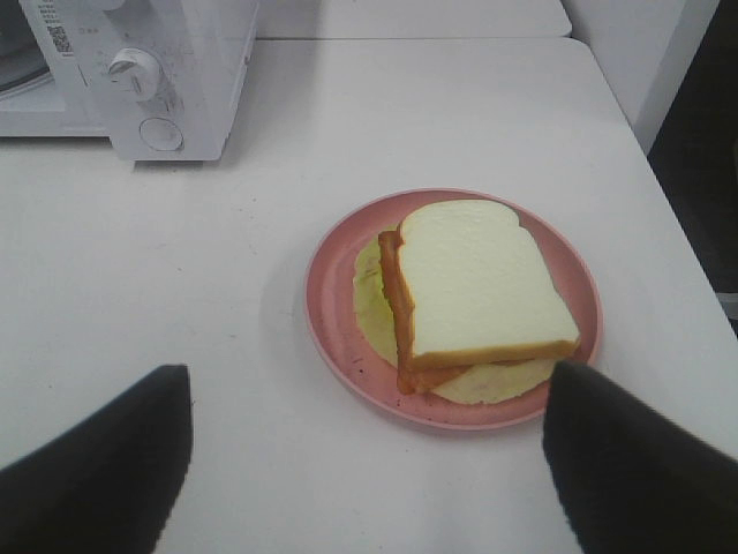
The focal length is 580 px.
- From the camera, how far is the round pink plate located at <329, 313>? Tell me briefly.
- Close to 16.6 in.
- Is the distance from the camera to the spot at <127, 210> greater than the distance to the spot at <61, 356>?
- Yes.
- Estimate depth: the sandwich located at <484, 283>. Tell me briefly.
- Close to 15.2 in.
- the spot at <570, 70> further than 10 in from cam
- Yes.
- Report the depth value at the spot at <323, 270>. Tell me briefly.
- Approximately 17.2 in.
- How far is the sandwich located at <484, 283> to the round pink plate located at <329, 313>? Tell me briefly.
- Approximately 4.5 in.
